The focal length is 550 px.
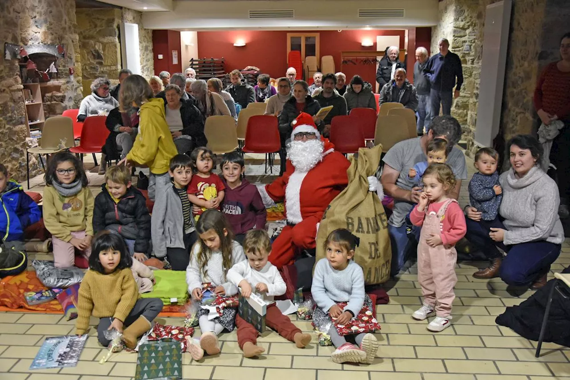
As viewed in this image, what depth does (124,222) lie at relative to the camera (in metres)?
4.32

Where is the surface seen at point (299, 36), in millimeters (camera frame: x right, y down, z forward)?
(449, -4626, 16469)

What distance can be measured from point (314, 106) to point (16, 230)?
13.2 ft

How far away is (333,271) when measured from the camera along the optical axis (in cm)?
341

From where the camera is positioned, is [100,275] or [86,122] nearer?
[100,275]

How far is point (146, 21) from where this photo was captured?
12688mm

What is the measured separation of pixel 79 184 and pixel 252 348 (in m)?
2.13

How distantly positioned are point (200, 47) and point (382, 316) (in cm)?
1439

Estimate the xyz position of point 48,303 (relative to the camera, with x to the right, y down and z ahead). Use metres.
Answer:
(-1.69, 0.81, 3.91)

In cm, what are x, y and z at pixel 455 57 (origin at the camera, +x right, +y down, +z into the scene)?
(289, -224, 924)

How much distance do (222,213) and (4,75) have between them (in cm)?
521

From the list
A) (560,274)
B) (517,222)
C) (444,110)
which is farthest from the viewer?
(444,110)

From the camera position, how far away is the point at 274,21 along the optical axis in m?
12.5

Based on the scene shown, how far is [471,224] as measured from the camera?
4.35 m

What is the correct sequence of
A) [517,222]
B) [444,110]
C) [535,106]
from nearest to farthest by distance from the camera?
[517,222], [535,106], [444,110]

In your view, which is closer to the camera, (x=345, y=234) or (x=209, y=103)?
(x=345, y=234)

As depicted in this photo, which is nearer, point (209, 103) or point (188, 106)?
point (188, 106)

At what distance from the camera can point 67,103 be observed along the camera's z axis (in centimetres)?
921

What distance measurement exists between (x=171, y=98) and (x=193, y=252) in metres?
3.00

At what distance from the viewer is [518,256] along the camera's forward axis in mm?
3959

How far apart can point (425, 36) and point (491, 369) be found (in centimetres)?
1098

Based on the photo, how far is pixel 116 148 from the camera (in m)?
6.99

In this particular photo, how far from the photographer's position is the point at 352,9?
40.7ft
